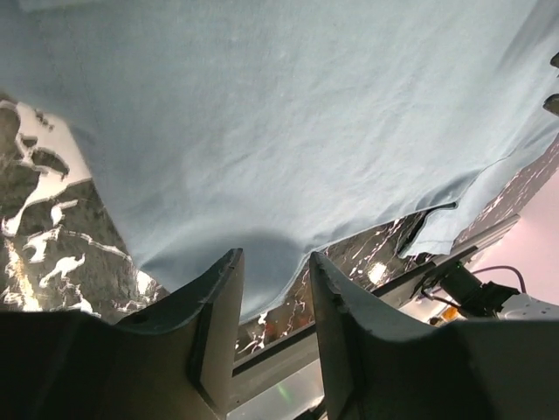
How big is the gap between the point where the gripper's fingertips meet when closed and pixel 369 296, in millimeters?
62

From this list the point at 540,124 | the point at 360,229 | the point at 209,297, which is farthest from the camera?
the point at 540,124

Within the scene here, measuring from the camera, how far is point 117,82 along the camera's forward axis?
121 millimetres

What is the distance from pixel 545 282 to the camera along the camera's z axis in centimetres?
84.4

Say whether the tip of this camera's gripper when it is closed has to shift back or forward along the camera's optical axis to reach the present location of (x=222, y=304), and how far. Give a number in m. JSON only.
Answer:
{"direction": "back", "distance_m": 0.054}

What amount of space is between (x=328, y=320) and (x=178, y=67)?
0.106 m

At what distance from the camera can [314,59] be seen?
0.536ft

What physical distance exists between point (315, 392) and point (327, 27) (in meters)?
0.821

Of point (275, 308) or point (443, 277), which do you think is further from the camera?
point (443, 277)

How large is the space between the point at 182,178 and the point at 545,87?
1.297ft

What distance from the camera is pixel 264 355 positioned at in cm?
41.9

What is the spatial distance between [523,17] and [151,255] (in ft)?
0.985

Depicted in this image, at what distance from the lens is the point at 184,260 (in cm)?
20.6

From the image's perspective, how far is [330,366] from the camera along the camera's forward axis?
0.094 meters

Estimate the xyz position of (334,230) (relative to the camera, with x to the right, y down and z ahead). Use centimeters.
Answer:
(4.6, 1.5, 29.2)

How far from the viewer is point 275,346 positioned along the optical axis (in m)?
0.417

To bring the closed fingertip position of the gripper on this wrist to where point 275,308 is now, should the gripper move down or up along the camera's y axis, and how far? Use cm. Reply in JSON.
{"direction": "down", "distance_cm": 7.5}

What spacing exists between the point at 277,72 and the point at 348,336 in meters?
0.125

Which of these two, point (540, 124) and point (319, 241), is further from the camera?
point (540, 124)

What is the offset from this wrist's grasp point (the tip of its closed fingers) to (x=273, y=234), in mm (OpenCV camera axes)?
(-3, -4, 97)

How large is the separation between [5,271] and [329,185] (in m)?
0.188

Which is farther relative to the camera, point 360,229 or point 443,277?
point 443,277

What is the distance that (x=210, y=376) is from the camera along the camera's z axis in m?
0.080

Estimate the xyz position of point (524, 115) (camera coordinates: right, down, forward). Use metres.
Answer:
(0.271, -0.108, 0.374)

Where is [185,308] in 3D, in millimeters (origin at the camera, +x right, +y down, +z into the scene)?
(-23, 23, 81)

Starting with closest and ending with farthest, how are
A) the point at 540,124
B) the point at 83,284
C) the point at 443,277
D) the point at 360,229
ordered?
the point at 83,284 < the point at 360,229 < the point at 540,124 < the point at 443,277

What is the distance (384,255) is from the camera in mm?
428
